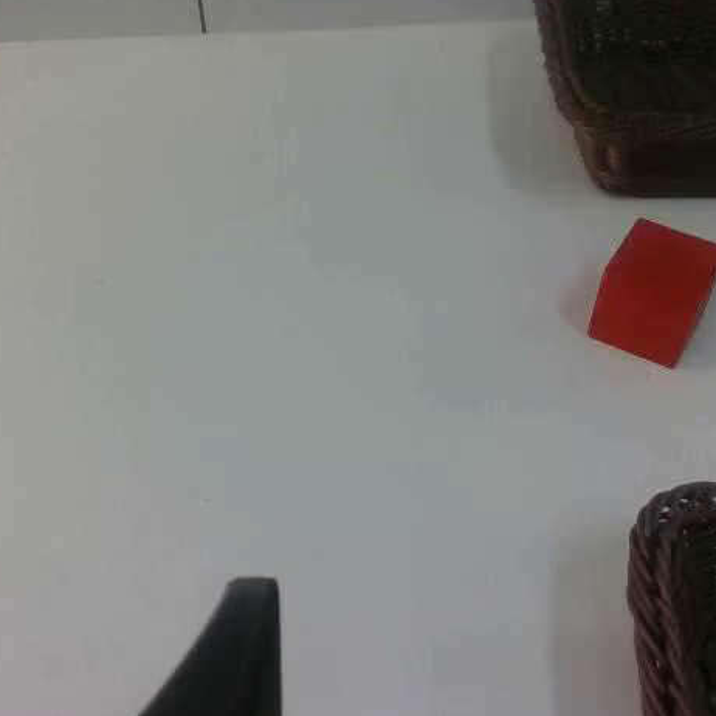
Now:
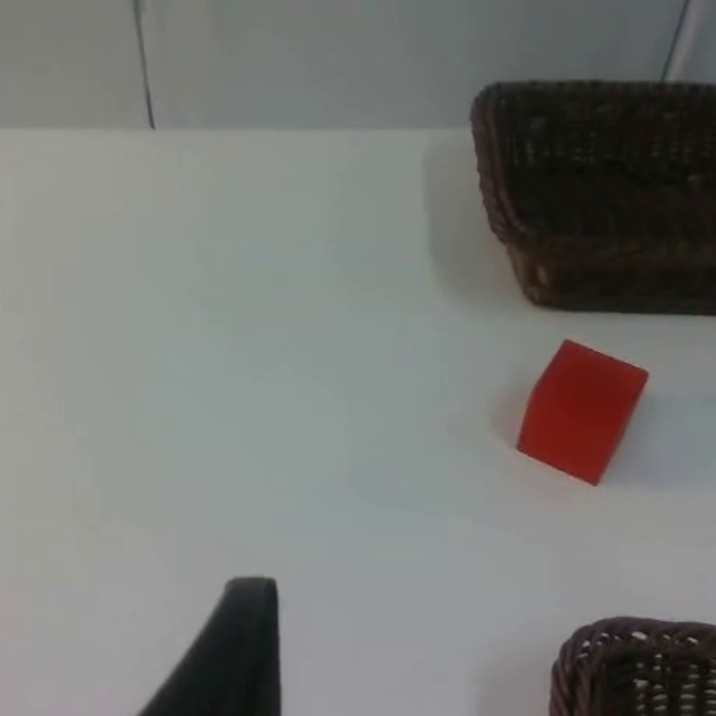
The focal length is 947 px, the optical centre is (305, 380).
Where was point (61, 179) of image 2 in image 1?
[115, 87]
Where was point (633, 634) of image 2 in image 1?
[713, 499]
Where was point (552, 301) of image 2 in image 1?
[624, 187]
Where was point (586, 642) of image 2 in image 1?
[665, 508]
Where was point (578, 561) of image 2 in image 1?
[654, 442]
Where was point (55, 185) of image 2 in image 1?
[109, 93]
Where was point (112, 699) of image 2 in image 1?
[187, 577]
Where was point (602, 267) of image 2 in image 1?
[676, 144]
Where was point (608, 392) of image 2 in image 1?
[684, 270]
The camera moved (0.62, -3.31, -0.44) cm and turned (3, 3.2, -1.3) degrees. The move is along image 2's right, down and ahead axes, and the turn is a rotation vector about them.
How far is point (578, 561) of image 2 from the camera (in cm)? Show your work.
Match in image 1: (654, 442)
Lens distortion: small
Corrected for the turn = (654, 442) rotated by (-3, -3.2, 1.3) degrees = (595, 498)
Parallax in y = 498 − 561 = -63 px
Pixels from centre = 498 − 380 = 118 px
Depth = (focal length × move down − pixels from centre × move ahead) ÷ parallax = (947 × (-3.31) − 118 × (-0.44)) ÷ (-63) = (-3134.57 − (-51.92)) ÷ (-63) = -3082.65 ÷ (-63) = 48.9 cm
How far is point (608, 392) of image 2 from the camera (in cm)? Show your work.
Match in image 1: (684, 270)
Lens distortion: small
Corrected for the turn = (684, 270) rotated by (-3, -3.2, 1.3) degrees = (624, 330)
Parallax in y = 330 − 392 = -62 px
Pixels from centre = 330 − 380 = -50 px
Depth = (focal length × move down − pixels from centre × move ahead) ÷ parallax = (947 × (-3.31) − (-50) × (-0.44)) ÷ (-62) = (-3134.57 − 22) ÷ (-62) = -3156.57 ÷ (-62) = 50.9 cm
